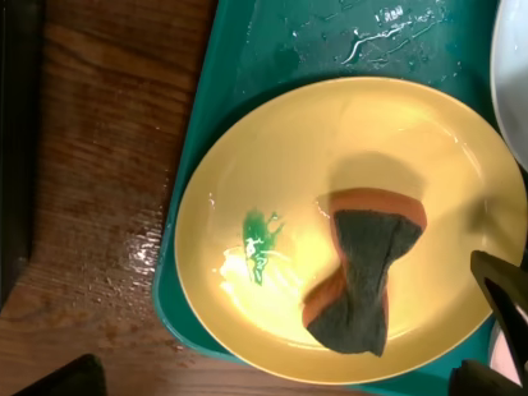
Question: Stitching this image onto the right end of a panorama, would the sponge sit nearer the stitch line than the far edge? Return JSON.
Answer: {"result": "no"}

Question: If only the right half of the picture were blacked out, would the yellow plate at (457, 166) be mostly blacked out too? Return JSON.
Answer: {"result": "yes"}

